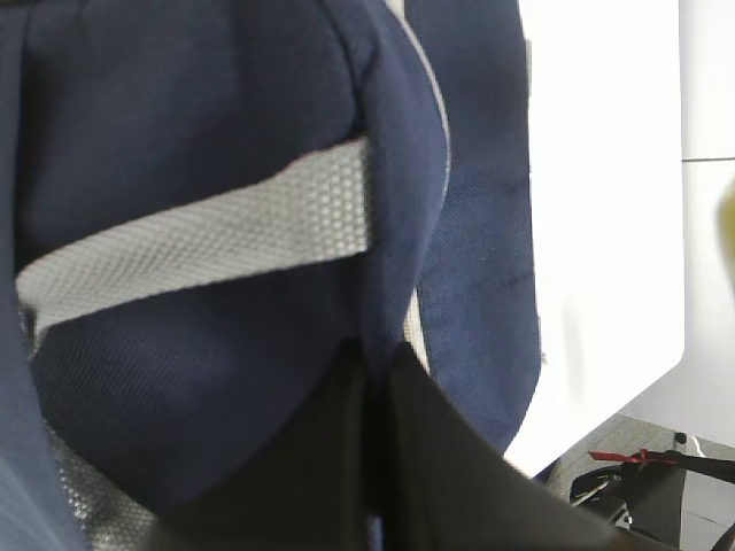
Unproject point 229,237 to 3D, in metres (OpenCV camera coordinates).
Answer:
(-0.027, -0.004, 0.108)

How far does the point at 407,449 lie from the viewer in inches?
3.06

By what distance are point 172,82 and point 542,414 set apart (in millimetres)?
466

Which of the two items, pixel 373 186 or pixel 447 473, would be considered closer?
pixel 447 473

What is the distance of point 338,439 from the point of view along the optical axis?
7.9cm

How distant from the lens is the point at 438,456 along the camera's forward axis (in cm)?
7.5

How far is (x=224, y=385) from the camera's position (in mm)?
137

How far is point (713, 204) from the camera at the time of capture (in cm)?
71.3

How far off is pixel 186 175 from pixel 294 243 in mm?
31

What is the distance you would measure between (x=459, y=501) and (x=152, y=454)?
0.098m

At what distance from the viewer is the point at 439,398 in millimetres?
93

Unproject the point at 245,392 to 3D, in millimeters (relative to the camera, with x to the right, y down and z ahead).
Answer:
(-30, 33, 138)

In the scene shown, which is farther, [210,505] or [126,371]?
[126,371]

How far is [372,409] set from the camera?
10.5 cm

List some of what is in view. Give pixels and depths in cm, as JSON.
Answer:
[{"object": "grey strap", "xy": [206, 246], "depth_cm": 10.9}]

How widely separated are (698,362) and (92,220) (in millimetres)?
850

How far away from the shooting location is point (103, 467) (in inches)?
5.37

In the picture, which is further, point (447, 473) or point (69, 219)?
point (69, 219)
